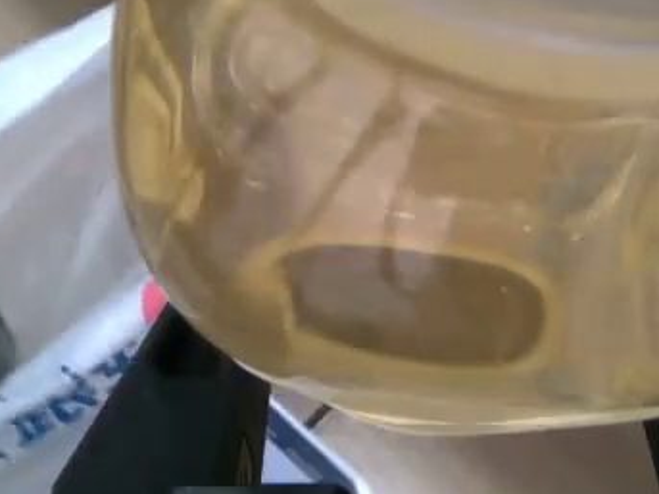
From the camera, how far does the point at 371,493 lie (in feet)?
1.20

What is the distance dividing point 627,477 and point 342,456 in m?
0.20

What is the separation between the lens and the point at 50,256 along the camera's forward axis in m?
0.37

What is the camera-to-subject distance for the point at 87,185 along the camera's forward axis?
0.37 m

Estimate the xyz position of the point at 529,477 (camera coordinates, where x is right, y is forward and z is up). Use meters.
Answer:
(0.128, 0.394, -0.146)

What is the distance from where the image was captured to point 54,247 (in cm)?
37.4

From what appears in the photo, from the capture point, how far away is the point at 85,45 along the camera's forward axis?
293 mm

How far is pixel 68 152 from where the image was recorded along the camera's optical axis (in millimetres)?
332

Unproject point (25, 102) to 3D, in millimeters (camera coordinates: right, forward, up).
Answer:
(-134, 286, 65)

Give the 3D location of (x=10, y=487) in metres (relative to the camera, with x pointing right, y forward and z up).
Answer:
(-0.130, 0.272, -0.098)

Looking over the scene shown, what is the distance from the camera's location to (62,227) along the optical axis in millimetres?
373

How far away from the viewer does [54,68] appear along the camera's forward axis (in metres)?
0.29

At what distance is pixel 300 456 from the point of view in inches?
12.33
